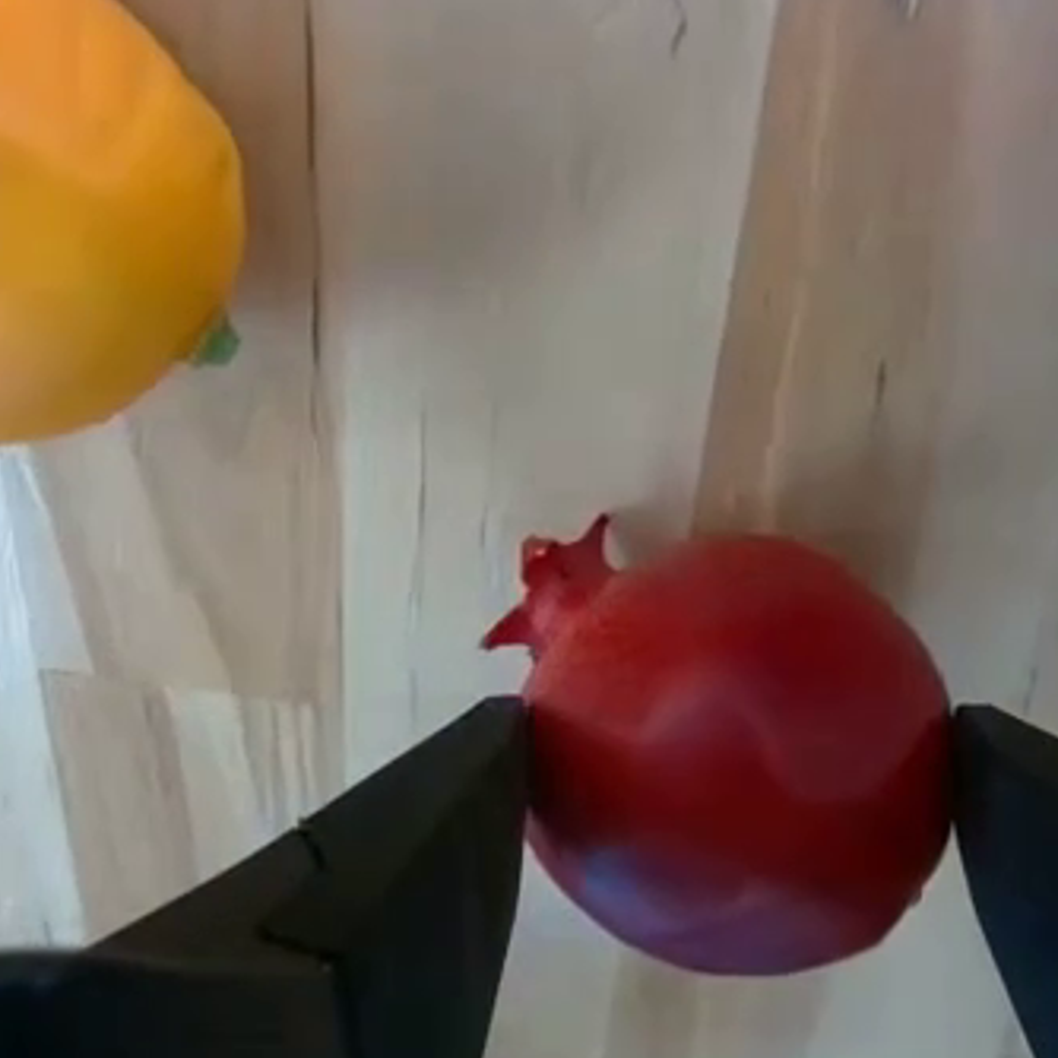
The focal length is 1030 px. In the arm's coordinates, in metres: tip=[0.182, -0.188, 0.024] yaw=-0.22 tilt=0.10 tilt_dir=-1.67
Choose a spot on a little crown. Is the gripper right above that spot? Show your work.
Little crown: pixel (730, 745)
Spot straight below the gripper: (740, 742)
Offset right in the picture ≈ -0.003 m
Offset up in the picture ≈ 0.009 m
Picture right, in the arm's axes = (cos(yaw), sin(yaw)) = (cos(-0.22), sin(-0.22)) = (0.976, -0.218)
Picture up, in the arm's axes = (-sin(yaw), cos(yaw)) = (0.218, 0.976)
Move = offset right * picture right + offset up * picture up = -0.003 * (0.976, -0.218) + 0.009 * (0.218, 0.976) = (-0.001, 0.009) m
Goal = tip + move = (0.182, -0.188) + (-0.001, 0.009) = (0.181, -0.179) m
Distance to move = sqrt((-0.001)^2 + 0.009^2) = 0.009 m
Lined up (within 0.02 m)? 0.009 < 0.02, so yes
